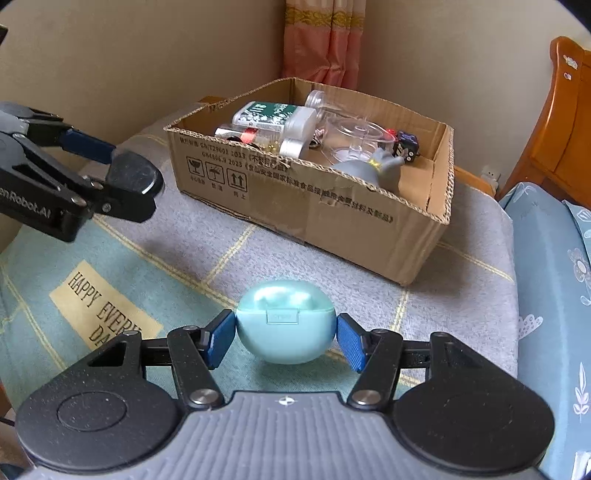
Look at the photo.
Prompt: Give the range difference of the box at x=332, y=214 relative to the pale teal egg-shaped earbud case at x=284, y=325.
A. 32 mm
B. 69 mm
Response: B

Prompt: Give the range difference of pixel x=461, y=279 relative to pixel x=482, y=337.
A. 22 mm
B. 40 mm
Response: B

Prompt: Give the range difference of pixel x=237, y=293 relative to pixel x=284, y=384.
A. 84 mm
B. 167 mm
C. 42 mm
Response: C

